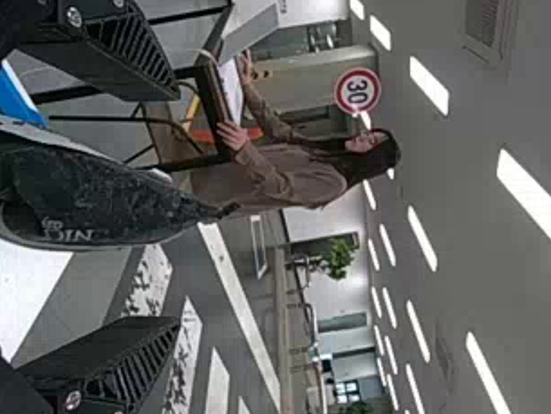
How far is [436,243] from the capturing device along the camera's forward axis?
532.4 cm

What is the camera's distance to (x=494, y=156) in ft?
10.54

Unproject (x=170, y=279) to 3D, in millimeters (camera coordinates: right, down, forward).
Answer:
(-780, 549, 3085)

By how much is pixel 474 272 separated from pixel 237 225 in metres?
3.31

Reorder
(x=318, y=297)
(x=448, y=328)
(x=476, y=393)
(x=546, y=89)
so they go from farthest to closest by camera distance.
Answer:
(x=318, y=297)
(x=448, y=328)
(x=476, y=393)
(x=546, y=89)

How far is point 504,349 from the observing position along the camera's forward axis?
138.13 inches

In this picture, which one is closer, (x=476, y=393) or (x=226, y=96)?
(x=226, y=96)

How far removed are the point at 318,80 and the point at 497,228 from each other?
3.92m

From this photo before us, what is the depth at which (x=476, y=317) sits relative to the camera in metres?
4.18

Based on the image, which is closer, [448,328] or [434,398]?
[448,328]

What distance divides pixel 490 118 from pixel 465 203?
1140 mm

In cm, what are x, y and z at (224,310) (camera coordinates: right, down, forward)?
(-53.4, 112.2, 436.3)

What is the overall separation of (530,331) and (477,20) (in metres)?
2.69

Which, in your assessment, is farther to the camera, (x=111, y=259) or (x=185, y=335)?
(x=185, y=335)

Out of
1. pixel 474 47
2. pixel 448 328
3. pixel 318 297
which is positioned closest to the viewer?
pixel 474 47

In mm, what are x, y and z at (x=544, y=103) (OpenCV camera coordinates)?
(1769, -680, 2373)

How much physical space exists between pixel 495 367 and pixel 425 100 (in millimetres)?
3272

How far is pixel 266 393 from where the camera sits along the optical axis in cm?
545.2

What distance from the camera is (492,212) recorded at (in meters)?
3.38

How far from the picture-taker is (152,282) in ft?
9.12

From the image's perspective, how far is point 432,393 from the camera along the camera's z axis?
22.304ft

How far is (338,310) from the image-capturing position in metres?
10.21

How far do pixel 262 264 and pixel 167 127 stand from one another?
5.28 m
